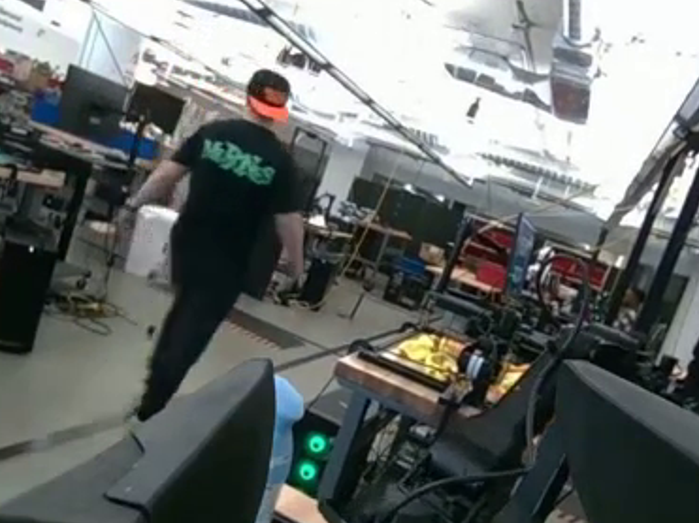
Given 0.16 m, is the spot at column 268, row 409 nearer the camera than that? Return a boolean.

true

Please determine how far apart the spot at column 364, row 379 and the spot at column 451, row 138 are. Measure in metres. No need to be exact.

around 4.14 m

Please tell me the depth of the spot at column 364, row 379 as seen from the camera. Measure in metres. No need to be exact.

around 1.84 m

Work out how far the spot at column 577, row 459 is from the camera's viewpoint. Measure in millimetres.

around 95 mm

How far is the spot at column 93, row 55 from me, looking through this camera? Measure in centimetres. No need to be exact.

around 538 cm

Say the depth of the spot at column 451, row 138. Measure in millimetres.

around 5604 mm

